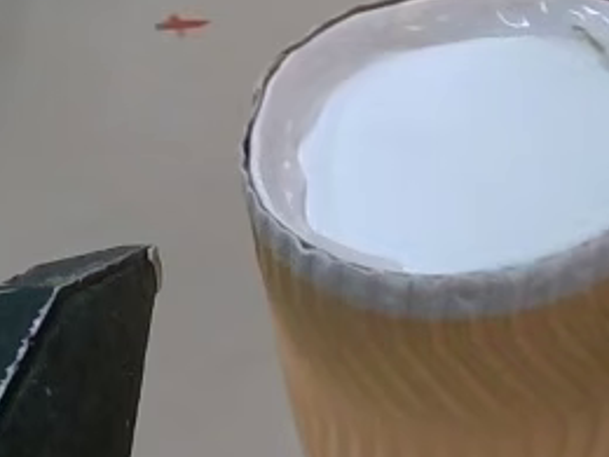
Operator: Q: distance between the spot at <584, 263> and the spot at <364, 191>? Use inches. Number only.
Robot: 1
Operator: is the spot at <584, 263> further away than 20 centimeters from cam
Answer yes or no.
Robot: no
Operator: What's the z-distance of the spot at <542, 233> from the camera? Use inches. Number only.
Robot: 4
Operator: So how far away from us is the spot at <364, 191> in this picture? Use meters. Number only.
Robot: 0.11
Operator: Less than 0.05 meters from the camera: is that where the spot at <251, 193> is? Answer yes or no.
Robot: no
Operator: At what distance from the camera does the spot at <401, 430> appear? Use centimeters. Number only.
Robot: 11
